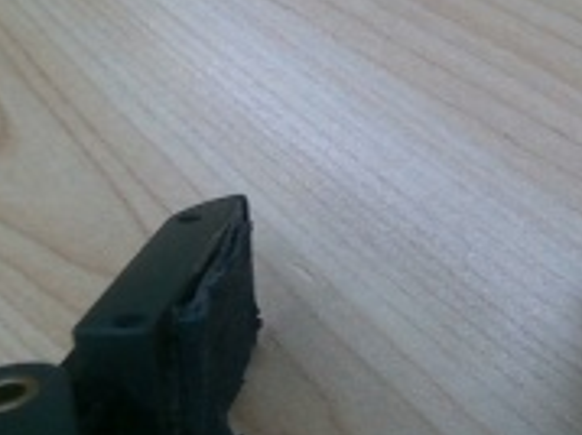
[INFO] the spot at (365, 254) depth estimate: 0.113m.
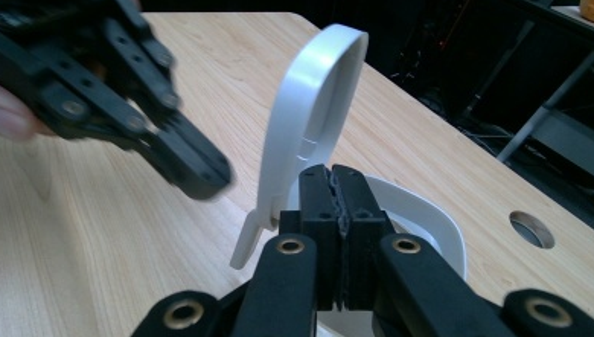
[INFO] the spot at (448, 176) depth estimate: 0.384m.
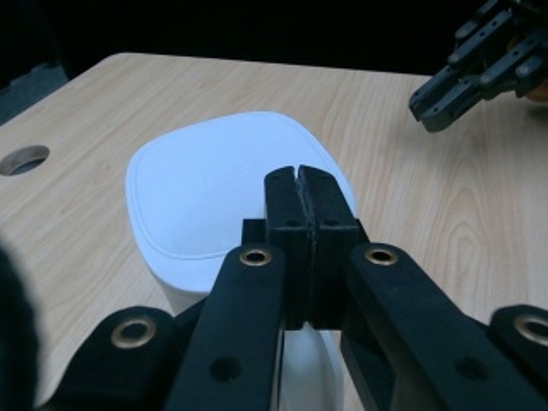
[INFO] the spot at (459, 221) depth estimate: 0.258m.
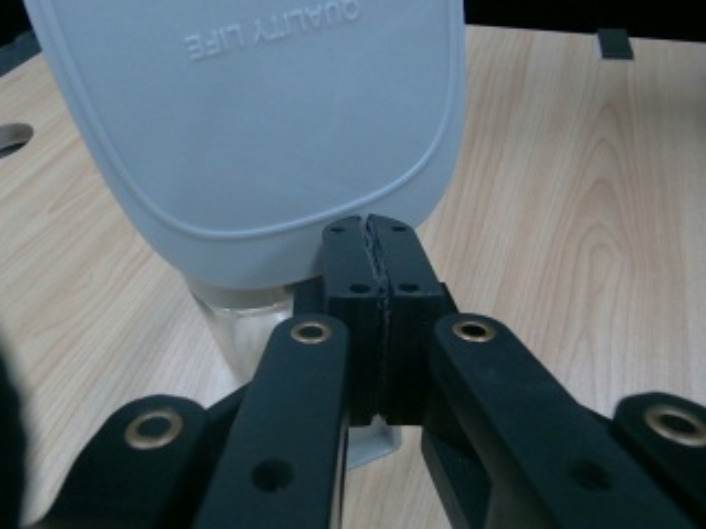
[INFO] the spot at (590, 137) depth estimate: 0.297m.
